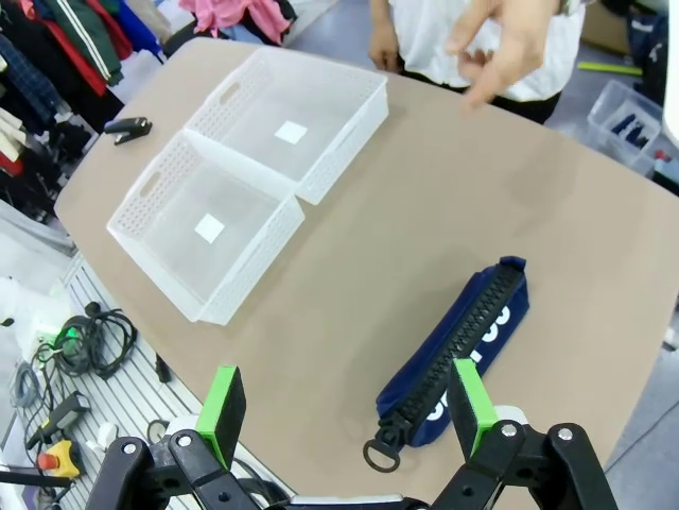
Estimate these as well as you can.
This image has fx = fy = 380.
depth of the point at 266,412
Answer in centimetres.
45.6cm.

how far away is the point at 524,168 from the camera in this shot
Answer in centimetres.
47.8cm.

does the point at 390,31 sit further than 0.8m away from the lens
No.

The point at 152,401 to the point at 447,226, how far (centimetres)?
62.2cm.

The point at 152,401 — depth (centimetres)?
66.2cm.

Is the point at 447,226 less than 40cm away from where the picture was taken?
No.

